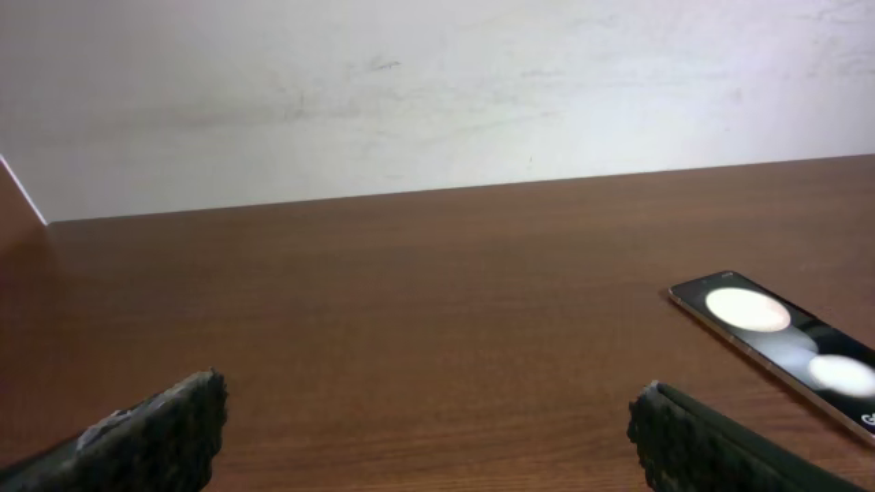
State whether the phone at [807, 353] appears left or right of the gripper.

right

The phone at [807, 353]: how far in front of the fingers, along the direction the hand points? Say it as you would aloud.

seventeen centimetres

